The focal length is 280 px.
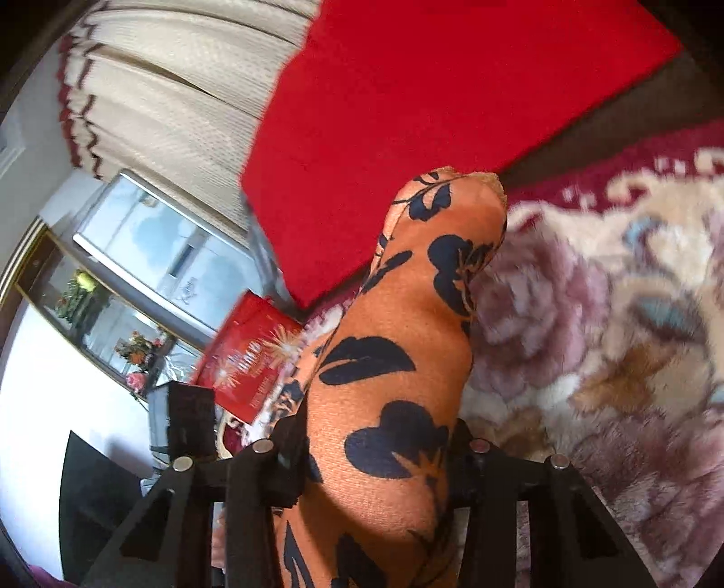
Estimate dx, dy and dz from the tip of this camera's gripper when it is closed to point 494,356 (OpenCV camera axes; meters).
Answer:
(0.087, -0.009, 0.052)

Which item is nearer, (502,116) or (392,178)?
(502,116)

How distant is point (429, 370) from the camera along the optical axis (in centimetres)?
8.5

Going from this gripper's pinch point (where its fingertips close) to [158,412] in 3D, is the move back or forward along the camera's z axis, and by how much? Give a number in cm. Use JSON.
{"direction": "forward", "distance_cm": 3.3}

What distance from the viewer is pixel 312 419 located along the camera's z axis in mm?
83

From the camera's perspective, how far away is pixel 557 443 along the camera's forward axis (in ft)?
0.37

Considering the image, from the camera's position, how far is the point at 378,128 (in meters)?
0.38

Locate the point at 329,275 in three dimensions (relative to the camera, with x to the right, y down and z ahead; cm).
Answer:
(-8.9, -9.4, 64.4)

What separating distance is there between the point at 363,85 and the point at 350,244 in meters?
0.31

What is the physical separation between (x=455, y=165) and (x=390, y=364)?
338 millimetres

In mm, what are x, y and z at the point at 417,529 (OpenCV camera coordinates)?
(14, 59, 61)

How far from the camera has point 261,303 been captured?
0.65 m

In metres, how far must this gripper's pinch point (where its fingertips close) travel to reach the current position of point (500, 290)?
0.14

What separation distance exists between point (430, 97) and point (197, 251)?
121.4 centimetres

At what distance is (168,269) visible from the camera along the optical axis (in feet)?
3.41

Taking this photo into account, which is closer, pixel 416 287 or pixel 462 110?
pixel 416 287

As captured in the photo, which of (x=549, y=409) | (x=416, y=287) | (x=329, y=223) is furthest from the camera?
(x=329, y=223)

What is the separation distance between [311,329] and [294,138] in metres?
0.46

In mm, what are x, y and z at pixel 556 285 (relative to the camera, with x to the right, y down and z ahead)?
(131, -21, 164)

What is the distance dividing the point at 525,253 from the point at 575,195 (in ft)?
0.27

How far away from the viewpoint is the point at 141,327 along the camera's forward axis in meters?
1.14

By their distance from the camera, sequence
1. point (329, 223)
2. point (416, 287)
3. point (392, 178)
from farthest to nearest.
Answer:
point (329, 223)
point (392, 178)
point (416, 287)

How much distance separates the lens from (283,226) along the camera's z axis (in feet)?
2.32

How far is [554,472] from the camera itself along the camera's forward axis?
0.06 m

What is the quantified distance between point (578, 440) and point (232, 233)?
1410 millimetres

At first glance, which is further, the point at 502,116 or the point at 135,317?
the point at 135,317

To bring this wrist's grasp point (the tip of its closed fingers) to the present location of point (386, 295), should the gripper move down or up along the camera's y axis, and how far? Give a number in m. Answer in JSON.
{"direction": "up", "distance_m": 0.044}
